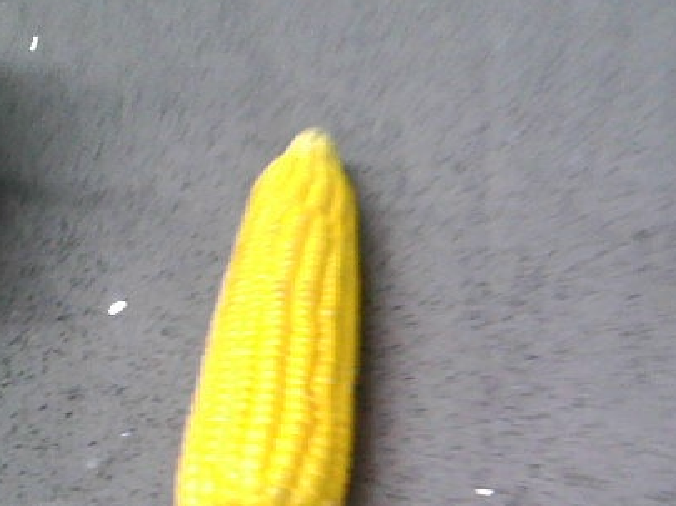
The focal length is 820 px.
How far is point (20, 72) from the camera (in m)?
0.415
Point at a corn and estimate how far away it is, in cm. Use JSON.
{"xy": [262, 481], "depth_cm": 22.9}
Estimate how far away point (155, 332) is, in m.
0.317
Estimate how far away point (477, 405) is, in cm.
29.5
